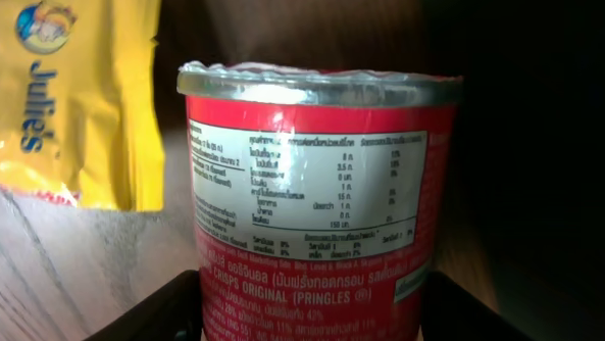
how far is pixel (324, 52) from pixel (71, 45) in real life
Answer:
Around 73 mm, point to point.
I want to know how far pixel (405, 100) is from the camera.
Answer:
Looks like 60 mm.
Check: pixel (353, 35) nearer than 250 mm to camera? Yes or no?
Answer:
Yes.
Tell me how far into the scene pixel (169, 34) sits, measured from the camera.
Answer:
Looks like 109 mm.
